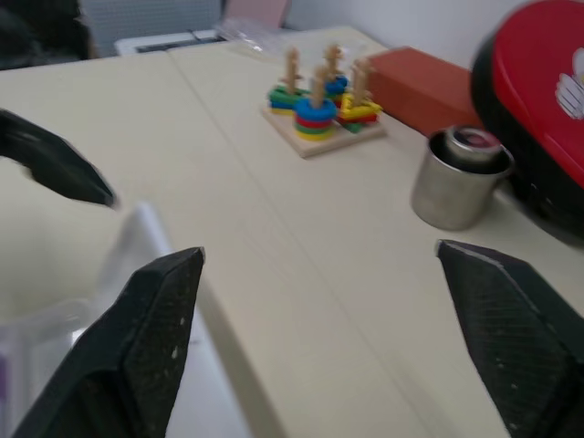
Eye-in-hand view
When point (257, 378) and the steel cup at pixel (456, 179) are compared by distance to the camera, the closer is point (257, 378).
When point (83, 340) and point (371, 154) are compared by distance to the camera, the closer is point (83, 340).
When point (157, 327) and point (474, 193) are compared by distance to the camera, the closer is point (157, 327).
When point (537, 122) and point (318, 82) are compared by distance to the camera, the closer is point (537, 122).
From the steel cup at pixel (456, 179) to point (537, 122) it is 3.6 inches.
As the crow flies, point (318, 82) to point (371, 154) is 4.4 inches.
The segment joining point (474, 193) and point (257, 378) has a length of 9.5 inches.
